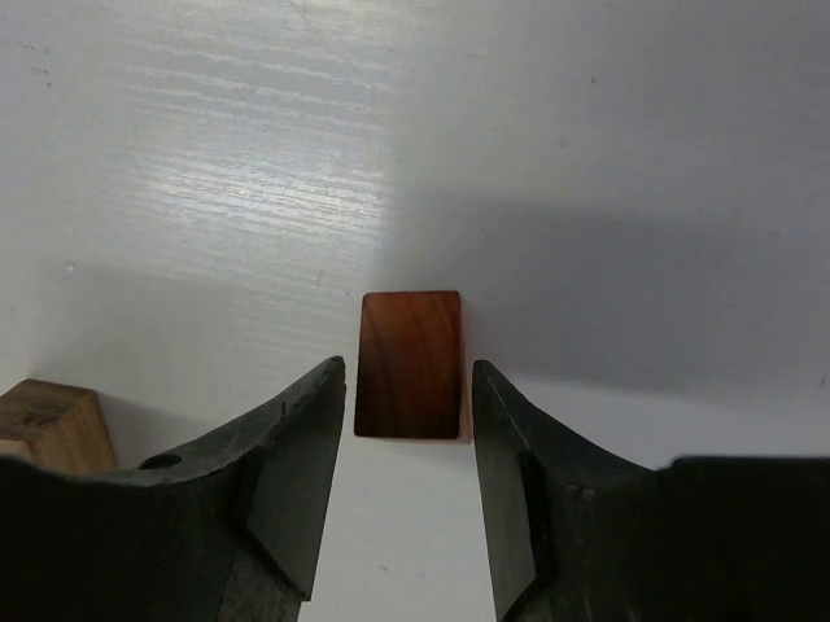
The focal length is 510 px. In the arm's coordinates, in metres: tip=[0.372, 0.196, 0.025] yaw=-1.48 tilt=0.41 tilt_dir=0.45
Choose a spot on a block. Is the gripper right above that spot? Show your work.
Block: at (410, 363)
Where the gripper would land: (407, 371)
Error right in the picture ~ 0.003 m
Error up in the picture ~ 0.009 m
Picture right, in the arm's axes = (cos(yaw), sin(yaw)) = (cos(-1.48), sin(-1.48)) = (0.091, -0.996)
Picture up, in the arm's axes = (-sin(yaw), cos(yaw)) = (0.996, 0.091)
Move = error right * picture right + error up * picture up = 0.003 * (0.091, -0.996) + 0.009 * (0.996, 0.091) = (0.009, -0.002) m
Target = tip + move = (0.372, 0.196) + (0.009, -0.002) = (0.381, 0.194) m
Length of the move = sqrt(0.009**2 + (-0.002)**2) = 0.009 m
Lined up (within 0.02 m)? 0.009 < 0.02, so yes
